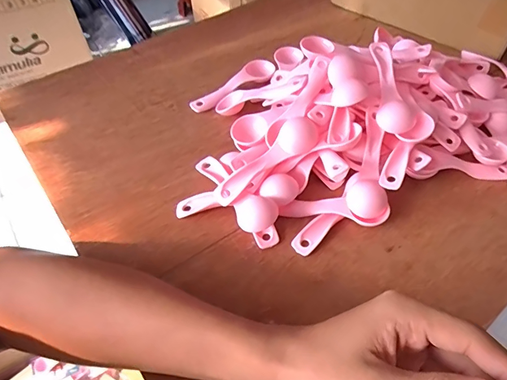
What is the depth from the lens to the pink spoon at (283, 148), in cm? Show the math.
Edges: (218, 201), (313, 122)
True span parallel to the image plane ≈ 11.3 cm
Span in the image = √((313 − 218)² + (201 − 122)²) = 124 px
Focal length ≈ 410 px
Depth = focal length × true span / span in the image = 410 × 11.3 / 124 = 37.4 cm
